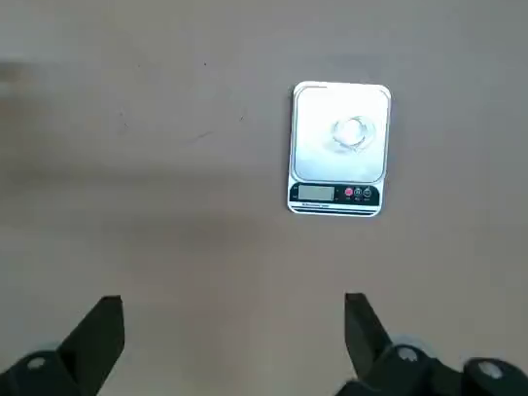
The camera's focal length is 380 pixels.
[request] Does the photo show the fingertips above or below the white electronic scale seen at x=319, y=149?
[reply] The fingertips appear below the white electronic scale seen at x=319, y=149 in the photo.
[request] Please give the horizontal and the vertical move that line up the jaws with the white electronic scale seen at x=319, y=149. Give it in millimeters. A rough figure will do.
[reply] Shift it 100 mm right and 29 mm up.
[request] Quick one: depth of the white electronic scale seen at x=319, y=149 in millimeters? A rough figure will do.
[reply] Maybe 569 mm.
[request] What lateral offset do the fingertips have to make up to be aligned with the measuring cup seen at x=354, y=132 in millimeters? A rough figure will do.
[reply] 151 mm right, approximately.
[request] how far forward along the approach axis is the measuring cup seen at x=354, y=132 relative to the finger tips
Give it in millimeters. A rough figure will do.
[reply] Approximately 418 mm.
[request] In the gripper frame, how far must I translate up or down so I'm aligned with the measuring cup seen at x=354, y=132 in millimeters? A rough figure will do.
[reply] Roughly 54 mm up.
